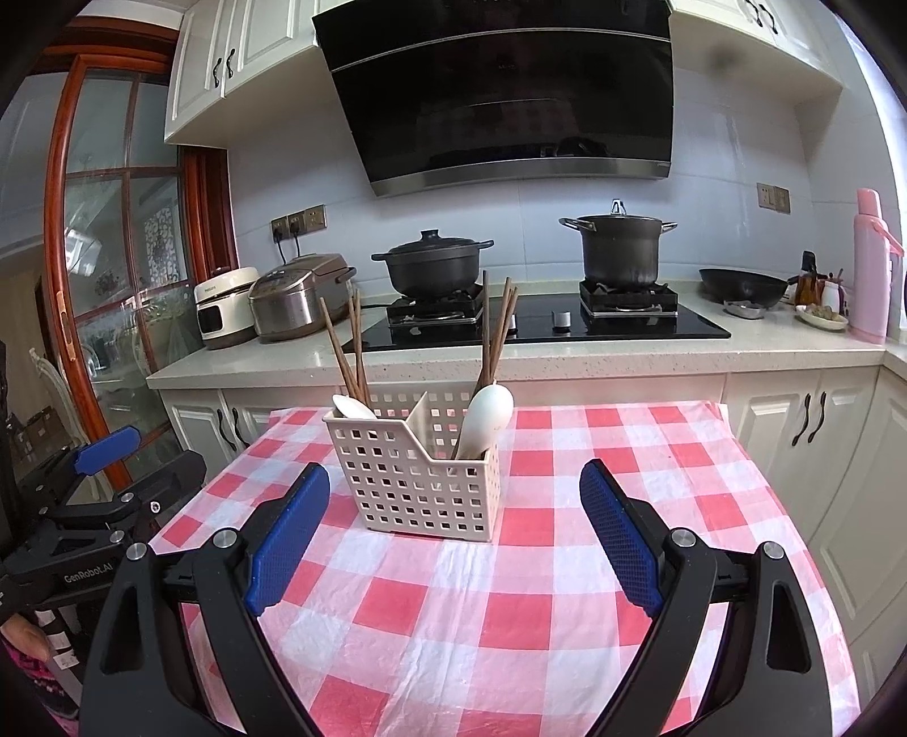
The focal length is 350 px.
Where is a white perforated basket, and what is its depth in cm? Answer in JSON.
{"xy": [401, 477], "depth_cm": 31.0}
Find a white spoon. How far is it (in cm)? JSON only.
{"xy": [489, 410], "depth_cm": 28.2}
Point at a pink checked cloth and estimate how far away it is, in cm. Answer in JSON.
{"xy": [515, 635], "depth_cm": 22.2}
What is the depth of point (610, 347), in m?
0.540
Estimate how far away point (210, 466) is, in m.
0.906
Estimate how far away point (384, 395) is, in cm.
37.2
